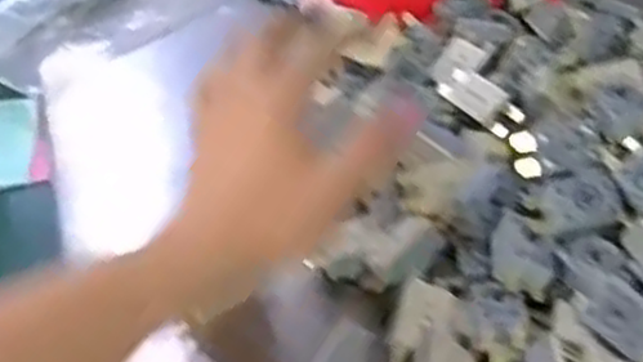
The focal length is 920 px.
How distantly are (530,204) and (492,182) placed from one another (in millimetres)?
24

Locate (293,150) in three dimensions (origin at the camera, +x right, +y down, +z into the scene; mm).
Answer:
(-13, -15, 432)

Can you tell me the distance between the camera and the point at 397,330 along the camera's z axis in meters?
0.47

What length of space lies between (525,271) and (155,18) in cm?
38.1

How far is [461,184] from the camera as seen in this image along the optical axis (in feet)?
1.66

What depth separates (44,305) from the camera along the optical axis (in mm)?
388

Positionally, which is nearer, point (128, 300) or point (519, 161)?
point (128, 300)

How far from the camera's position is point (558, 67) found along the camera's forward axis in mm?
573

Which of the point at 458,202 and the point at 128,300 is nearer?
the point at 128,300

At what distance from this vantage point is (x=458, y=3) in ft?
2.26

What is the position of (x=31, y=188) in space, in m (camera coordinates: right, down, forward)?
(-0.184, 0.004, 0.607)

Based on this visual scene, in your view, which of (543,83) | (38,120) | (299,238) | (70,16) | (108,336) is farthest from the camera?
(70,16)

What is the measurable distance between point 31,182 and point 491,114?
300 millimetres

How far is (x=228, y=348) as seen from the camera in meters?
0.51

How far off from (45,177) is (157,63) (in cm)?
13.4

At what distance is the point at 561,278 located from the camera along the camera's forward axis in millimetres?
465

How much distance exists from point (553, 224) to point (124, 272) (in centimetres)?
21.8

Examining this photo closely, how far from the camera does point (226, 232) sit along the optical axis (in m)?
0.43

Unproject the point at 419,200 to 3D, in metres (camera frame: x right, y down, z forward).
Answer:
(0.054, 0.011, 0.500)

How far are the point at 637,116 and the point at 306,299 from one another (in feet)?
0.70

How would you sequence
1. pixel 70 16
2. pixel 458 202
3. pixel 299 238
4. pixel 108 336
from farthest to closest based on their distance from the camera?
pixel 70 16 > pixel 458 202 > pixel 299 238 > pixel 108 336

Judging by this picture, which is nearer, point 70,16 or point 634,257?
point 634,257
